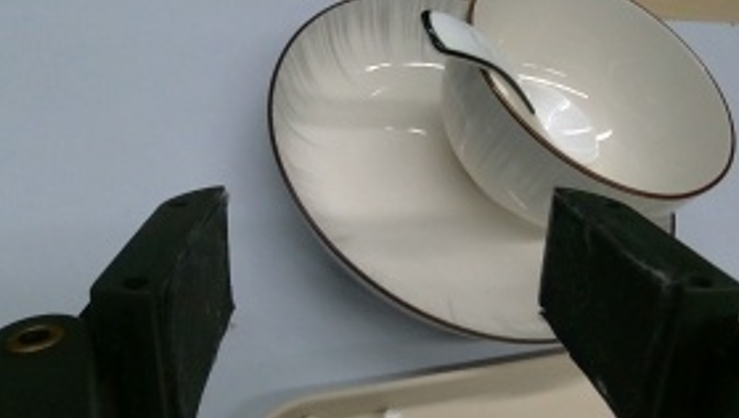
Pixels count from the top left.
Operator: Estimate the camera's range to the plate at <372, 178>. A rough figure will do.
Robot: 0.25 m.
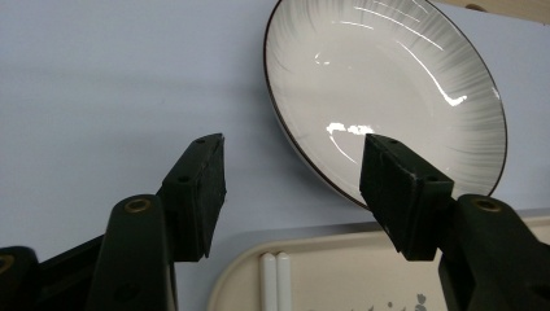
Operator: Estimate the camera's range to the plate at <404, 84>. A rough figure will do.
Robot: 0.22 m.
